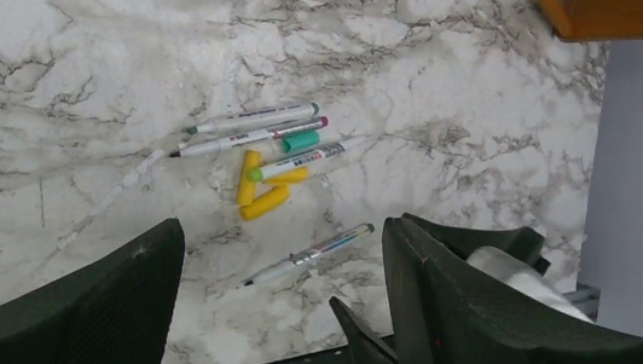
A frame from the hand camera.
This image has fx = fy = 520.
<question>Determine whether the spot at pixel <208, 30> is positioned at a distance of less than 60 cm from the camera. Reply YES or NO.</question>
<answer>YES.</answer>
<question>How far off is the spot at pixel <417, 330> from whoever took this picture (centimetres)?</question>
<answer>Approximately 10.9 cm.</answer>
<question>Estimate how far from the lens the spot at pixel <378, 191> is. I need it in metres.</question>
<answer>Approximately 0.491 m.</answer>
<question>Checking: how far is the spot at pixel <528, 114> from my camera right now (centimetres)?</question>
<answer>Approximately 62.9 cm.</answer>
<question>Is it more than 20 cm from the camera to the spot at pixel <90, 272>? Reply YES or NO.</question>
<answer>NO.</answer>
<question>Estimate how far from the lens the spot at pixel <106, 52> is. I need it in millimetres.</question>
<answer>Approximately 323 mm.</answer>
